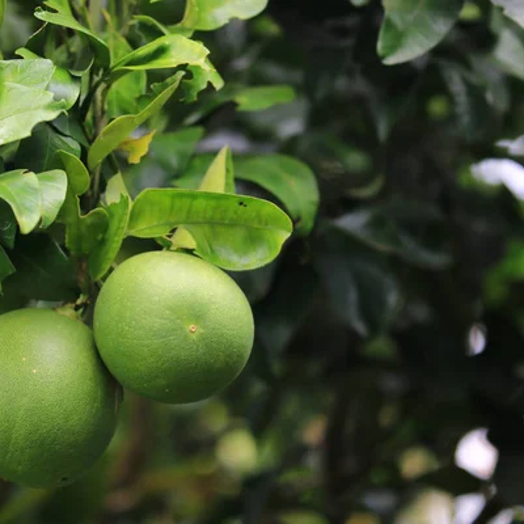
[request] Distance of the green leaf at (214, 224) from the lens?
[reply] 782 millimeters.
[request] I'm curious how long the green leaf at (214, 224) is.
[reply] 98 millimeters.
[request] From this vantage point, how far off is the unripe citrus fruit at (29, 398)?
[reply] 740 millimeters.
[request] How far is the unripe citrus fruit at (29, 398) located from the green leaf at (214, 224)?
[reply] 158 millimeters.
